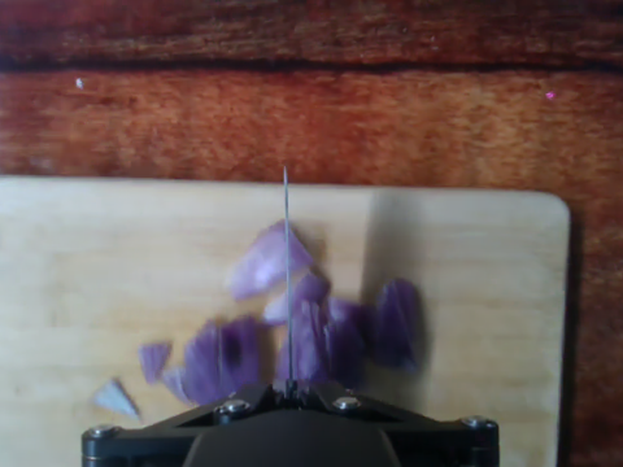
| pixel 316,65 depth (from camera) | 321 millimetres |
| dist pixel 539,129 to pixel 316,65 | 128 millimetres |
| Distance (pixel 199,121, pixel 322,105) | 69 millimetres |
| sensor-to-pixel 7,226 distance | 310 millimetres |
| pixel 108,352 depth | 315 millimetres |
